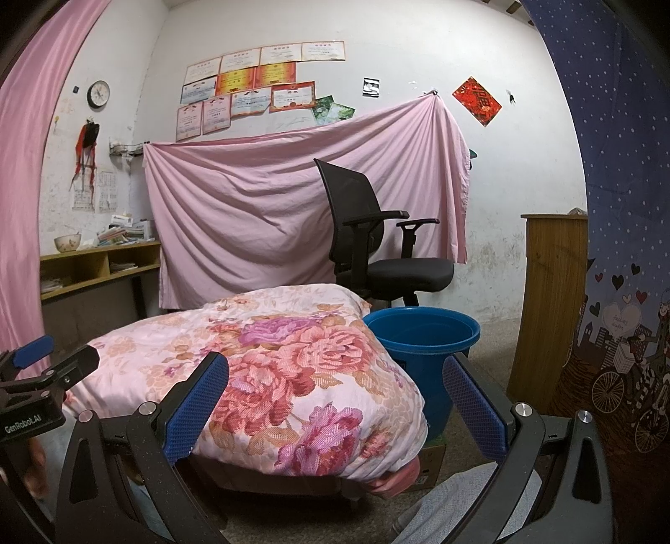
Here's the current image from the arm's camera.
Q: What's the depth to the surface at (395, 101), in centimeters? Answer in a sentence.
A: The surface at (395, 101) is at a depth of 129 centimeters.
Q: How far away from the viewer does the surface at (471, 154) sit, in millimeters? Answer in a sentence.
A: Measured from the camera, the surface at (471, 154) is 1221 millimeters away.
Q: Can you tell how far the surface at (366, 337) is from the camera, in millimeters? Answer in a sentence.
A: The surface at (366, 337) is at a depth of 386 millimeters.
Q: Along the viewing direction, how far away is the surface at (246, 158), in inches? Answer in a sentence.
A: In this image, the depth of the surface at (246, 158) is roughly 50 inches.
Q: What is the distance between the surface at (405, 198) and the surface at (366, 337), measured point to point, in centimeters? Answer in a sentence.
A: distance from the surface at (405, 198) to the surface at (366, 337) is roughly 118 centimeters
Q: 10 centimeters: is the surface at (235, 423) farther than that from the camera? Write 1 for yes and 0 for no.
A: 1
